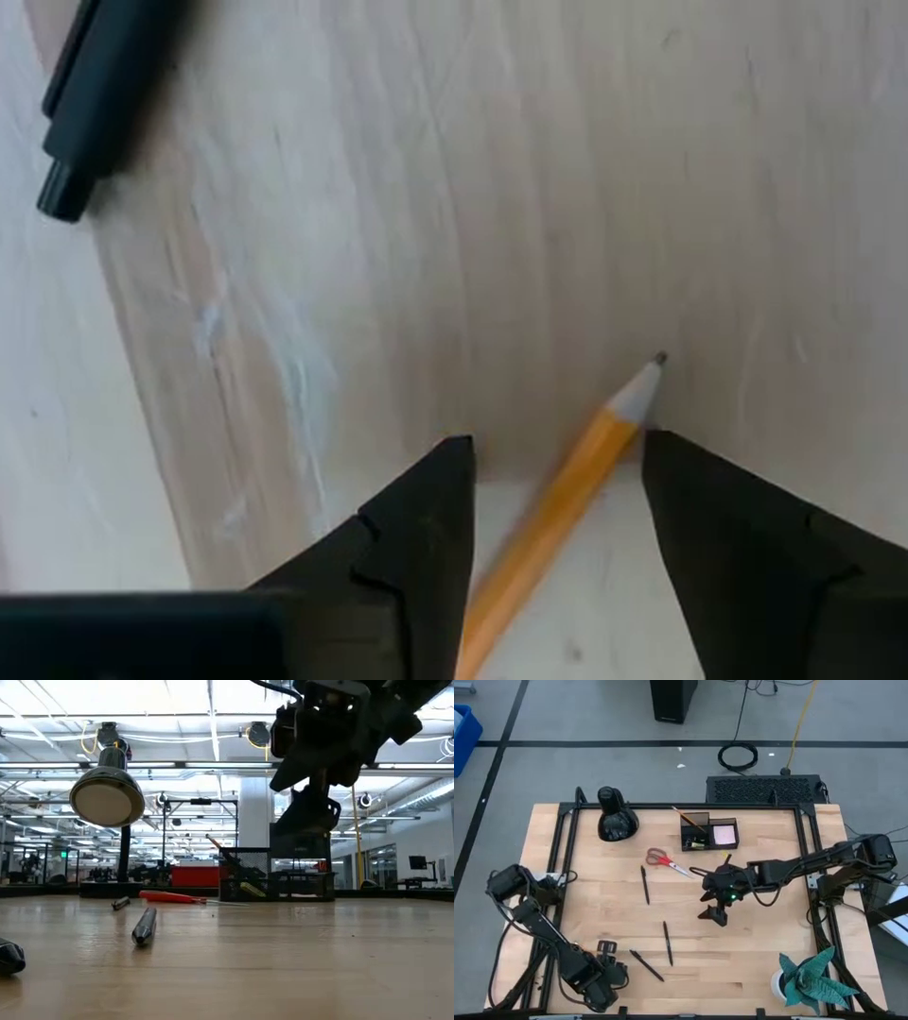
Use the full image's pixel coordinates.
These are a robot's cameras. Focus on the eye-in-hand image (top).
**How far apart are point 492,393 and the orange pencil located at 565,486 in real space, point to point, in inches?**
0.8 inches.

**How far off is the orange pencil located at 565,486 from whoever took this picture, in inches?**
4.0 inches.

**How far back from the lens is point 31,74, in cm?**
9.8 centimeters.

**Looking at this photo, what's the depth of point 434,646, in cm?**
7.2 centimeters.

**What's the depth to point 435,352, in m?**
0.100 meters.

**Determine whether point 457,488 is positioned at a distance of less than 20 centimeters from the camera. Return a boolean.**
True

